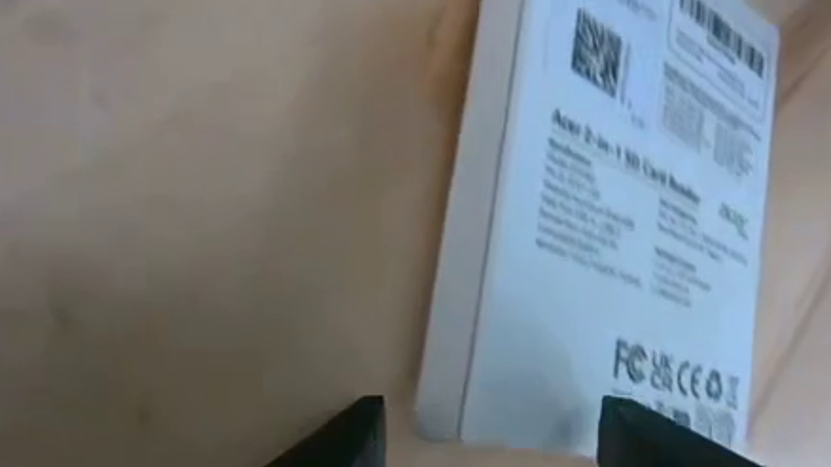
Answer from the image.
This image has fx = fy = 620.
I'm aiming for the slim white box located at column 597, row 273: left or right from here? right
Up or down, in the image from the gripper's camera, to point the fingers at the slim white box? up
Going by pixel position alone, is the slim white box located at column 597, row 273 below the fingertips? no
